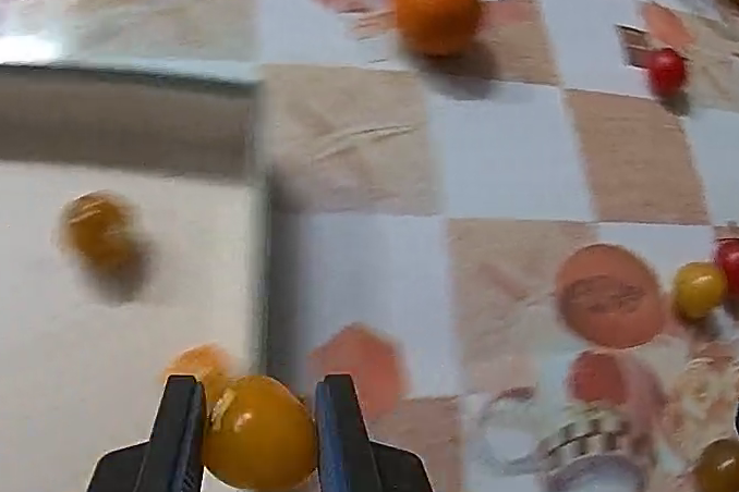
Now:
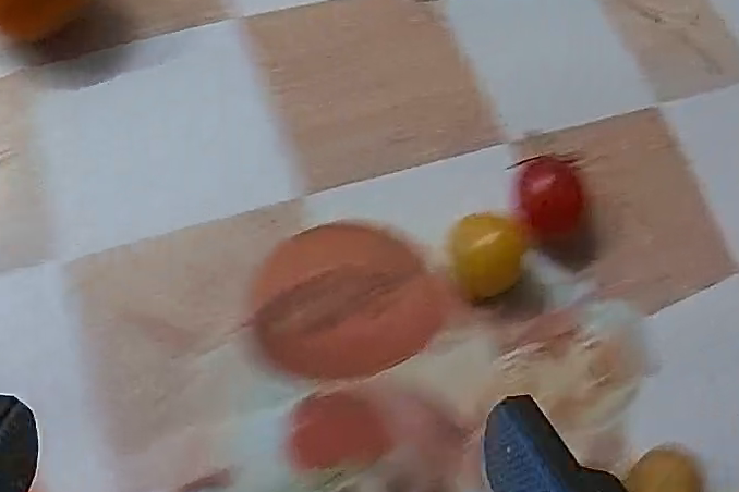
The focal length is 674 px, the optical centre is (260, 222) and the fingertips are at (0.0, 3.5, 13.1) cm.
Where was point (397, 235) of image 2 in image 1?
[645, 265]
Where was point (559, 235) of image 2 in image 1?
[735, 295]
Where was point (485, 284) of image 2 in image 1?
[694, 309]
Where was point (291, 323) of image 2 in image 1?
[580, 302]
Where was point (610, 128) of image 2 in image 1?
out of view
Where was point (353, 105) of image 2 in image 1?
[628, 172]
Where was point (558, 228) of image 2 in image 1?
[736, 289]
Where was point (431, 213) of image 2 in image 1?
[664, 257]
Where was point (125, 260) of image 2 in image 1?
[485, 229]
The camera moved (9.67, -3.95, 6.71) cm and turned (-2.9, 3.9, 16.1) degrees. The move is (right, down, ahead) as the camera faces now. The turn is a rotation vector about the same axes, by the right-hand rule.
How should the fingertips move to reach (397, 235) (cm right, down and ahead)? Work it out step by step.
In image 1: (645, 265)
Lens distortion: too large to triangulate
Depth by eye: about 17.9 cm
Right of the camera = (x - centre x) * depth / focal length = (397 - 260) * 17.9 / 674 = 3.6 cm
Down from the camera = (y - centre y) * depth / focal length = (235 - 222) * 17.9 / 674 = 0.3 cm
Offset = (right, down, depth) - fingertips = (3.6, 0.3, 17.9) - (0.0, 3.5, 13.1) = (3.6, -3.2, 4.8) cm
If I closed now, would that point be between the fingertips? no
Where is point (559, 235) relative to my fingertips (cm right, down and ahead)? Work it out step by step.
In image 1: (735, 295)
Lens distortion: too large to triangulate
Depth by eye: about 17.0 cm
Right of the camera: about 8.1 cm
Down from the camera: about 0.4 cm
Offset = (right, down, depth) - fingertips = (8.1, 0.4, 17.0) - (0.0, 3.5, 13.1) = (8.1, -3.1, 3.9) cm
If I closed now, would that point be between the fingertips? no
